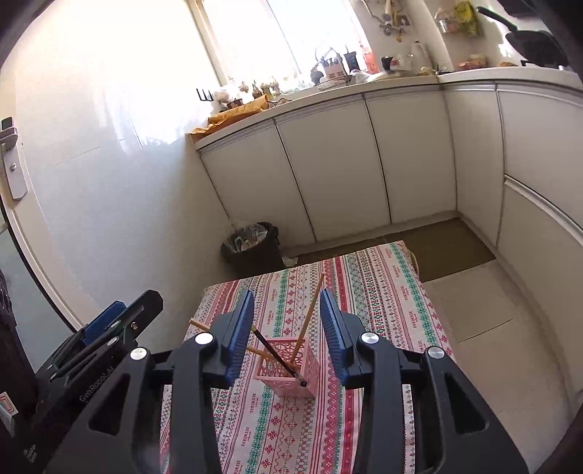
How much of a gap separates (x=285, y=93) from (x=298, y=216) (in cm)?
89.4

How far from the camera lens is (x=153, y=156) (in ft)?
2.216

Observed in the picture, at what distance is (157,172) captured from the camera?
0.691 meters

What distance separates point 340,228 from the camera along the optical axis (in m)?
1.112

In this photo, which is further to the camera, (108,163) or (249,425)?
(108,163)

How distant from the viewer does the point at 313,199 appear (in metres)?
1.038

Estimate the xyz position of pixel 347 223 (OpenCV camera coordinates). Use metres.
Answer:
(0.296, -0.088, 1.089)

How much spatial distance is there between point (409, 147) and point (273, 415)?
3.493 ft

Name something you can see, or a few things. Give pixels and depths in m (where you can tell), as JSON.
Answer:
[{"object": "pink lattice basket", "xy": [285, 377]}, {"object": "dark bin", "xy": [251, 244]}, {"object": "patterned tablecloth", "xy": [375, 292], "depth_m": 0.464}]

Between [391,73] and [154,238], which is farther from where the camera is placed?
[391,73]

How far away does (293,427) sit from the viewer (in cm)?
27.1

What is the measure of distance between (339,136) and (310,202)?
33.8cm

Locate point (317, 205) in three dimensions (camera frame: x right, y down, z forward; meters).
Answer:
(0.143, -0.167, 1.054)

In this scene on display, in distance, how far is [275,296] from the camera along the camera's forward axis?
562 mm

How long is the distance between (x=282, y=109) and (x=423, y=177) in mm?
716

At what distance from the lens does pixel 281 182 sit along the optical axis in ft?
3.323

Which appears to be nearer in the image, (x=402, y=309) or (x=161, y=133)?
(x=402, y=309)

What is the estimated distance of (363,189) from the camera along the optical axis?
980 millimetres
